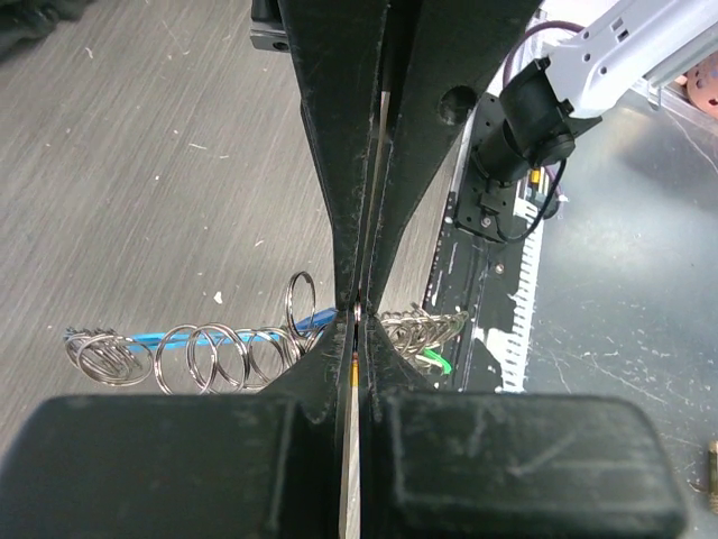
the surface at (159, 520) vs the surface at (167, 220) closest: surface at (159, 520)
the surface at (435, 96) z-depth (cm): 9
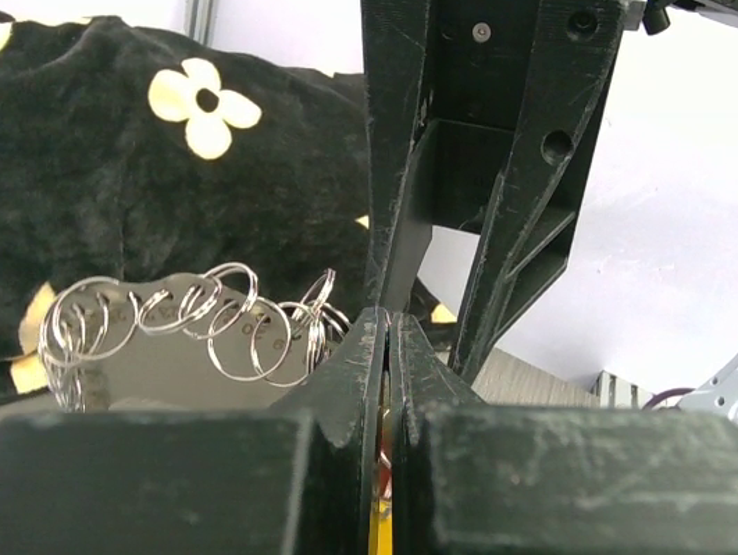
the surface at (41, 10) vs the surface at (548, 258) closest: surface at (548, 258)
the surface at (484, 66) z-depth (cm): 17
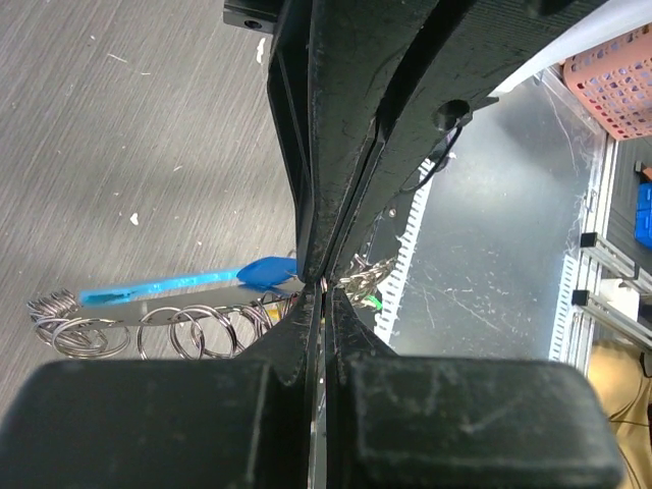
the surface at (118, 196) vs the surface at (394, 293) closest: surface at (118, 196)
the surface at (519, 341) z-depth (cm): 63
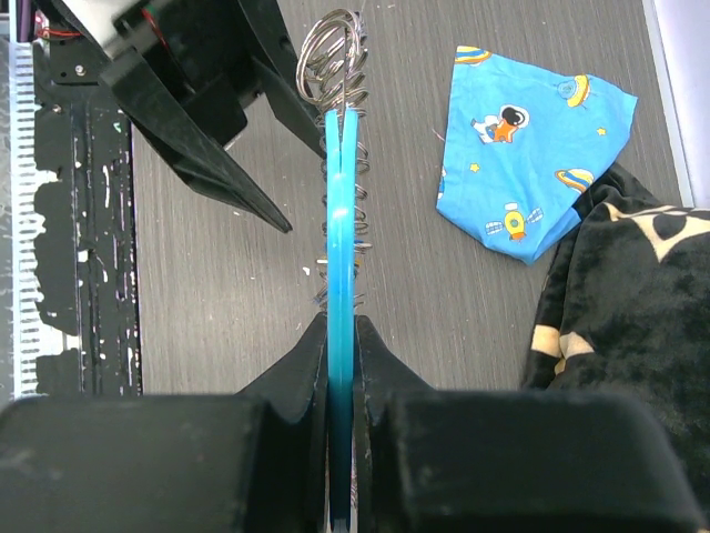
the surface at (514, 304) vs the surface at (673, 257) closest: surface at (673, 257)
the surface at (164, 70) z-depth (cm): 23
